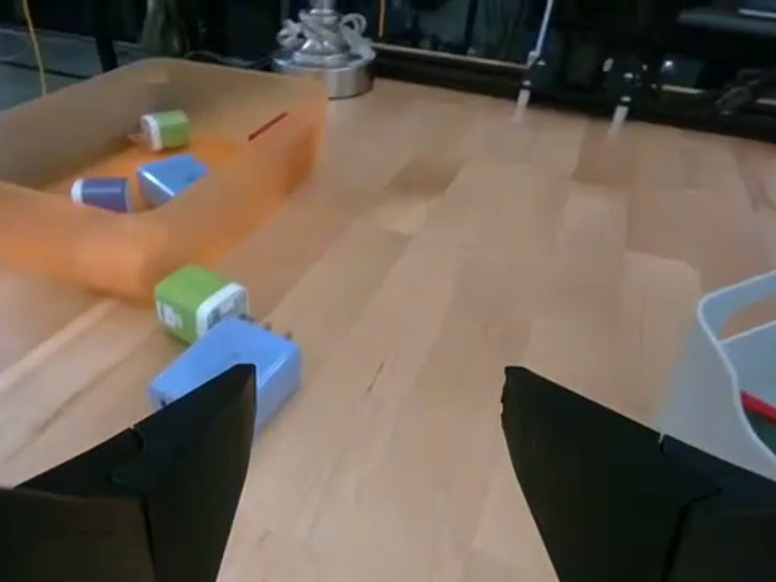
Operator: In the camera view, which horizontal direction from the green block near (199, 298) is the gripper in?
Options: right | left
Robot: right
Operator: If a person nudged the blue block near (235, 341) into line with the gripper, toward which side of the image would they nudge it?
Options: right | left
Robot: right
